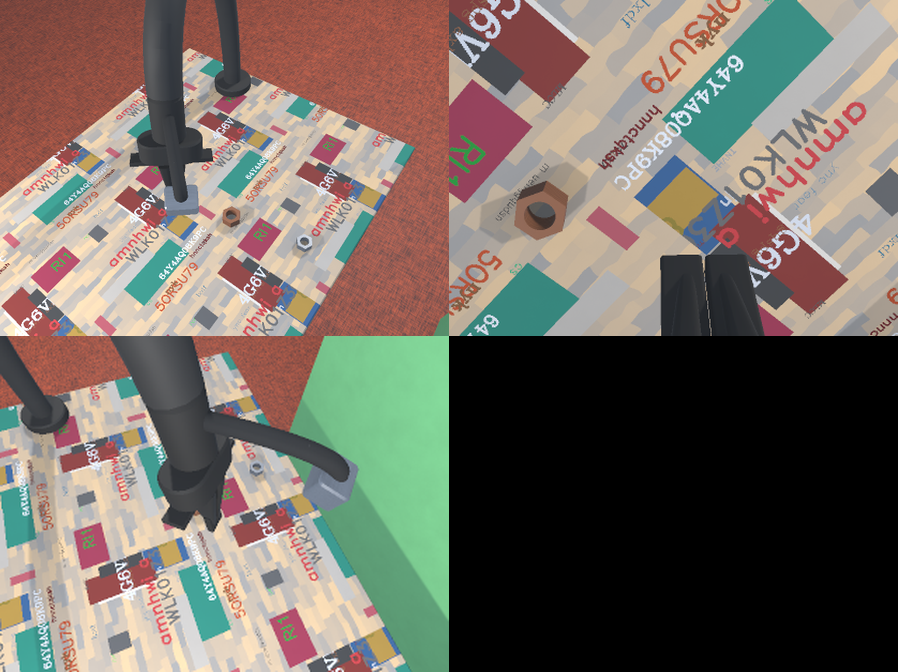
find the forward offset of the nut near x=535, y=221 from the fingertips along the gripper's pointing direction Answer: 16 centimetres
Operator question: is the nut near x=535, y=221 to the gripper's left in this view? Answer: Yes
